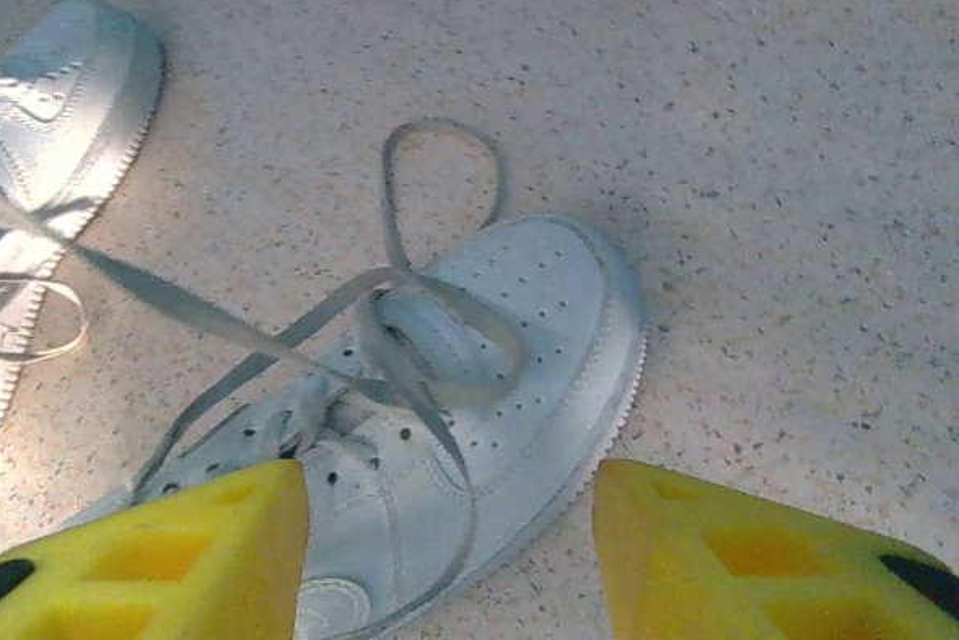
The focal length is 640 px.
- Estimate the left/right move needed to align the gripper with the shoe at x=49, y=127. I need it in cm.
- 20.3 cm to the left
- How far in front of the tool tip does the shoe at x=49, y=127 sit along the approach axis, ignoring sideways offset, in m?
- about 0.250 m
